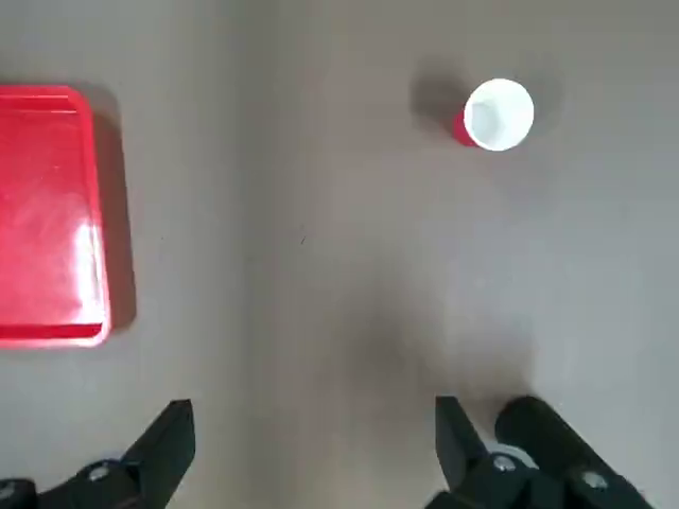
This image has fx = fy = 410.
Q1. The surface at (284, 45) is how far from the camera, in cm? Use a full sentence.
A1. The surface at (284, 45) sits 51.0 cm from the camera.

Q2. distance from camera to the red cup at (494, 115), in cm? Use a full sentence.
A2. The red cup at (494, 115) appears at a camera distance of 51.7 cm.

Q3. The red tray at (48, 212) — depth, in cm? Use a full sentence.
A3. From where the picture was taken, the red tray at (48, 212) is about 54.0 cm away.

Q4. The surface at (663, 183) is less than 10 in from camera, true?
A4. No.

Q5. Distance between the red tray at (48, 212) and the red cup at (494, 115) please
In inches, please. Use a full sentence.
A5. The red cup at (494, 115) lies at a distance from the red tray at (48, 212) of about 23.5 in.

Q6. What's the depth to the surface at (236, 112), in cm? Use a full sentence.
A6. Relative to the camera, the surface at (236, 112) sits at a depth of 52.2 cm.

